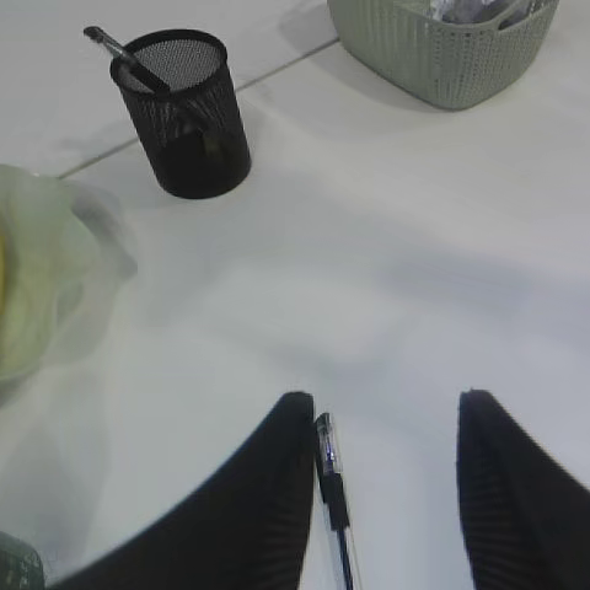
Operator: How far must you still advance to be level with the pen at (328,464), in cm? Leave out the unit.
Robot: 19
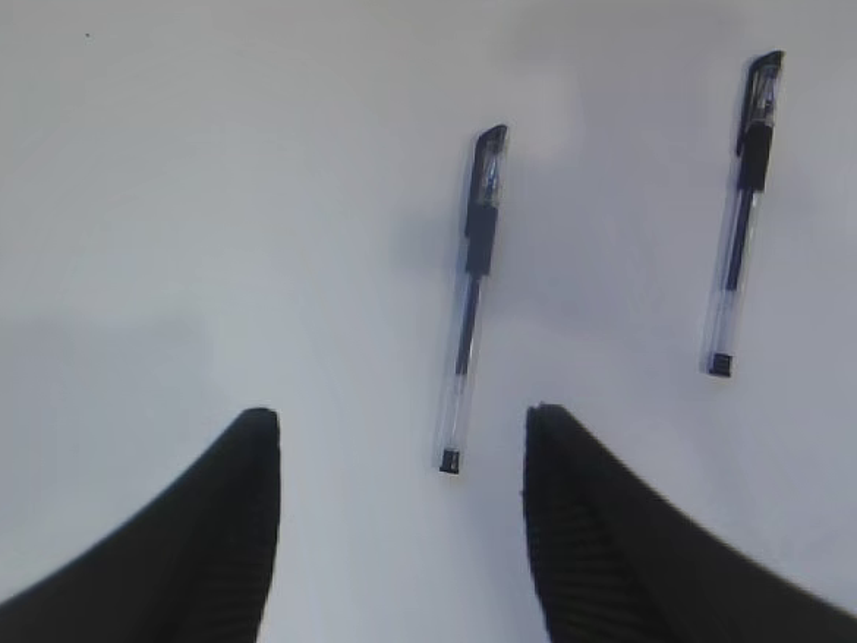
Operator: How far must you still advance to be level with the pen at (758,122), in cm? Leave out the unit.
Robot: 22
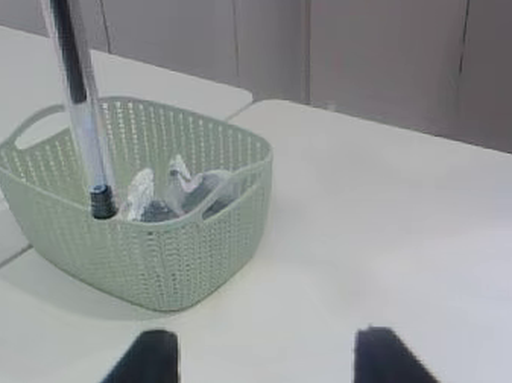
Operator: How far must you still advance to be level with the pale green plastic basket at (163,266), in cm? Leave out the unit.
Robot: 37
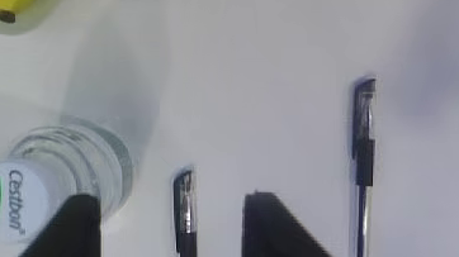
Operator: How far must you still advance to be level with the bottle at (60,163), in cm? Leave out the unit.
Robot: 13
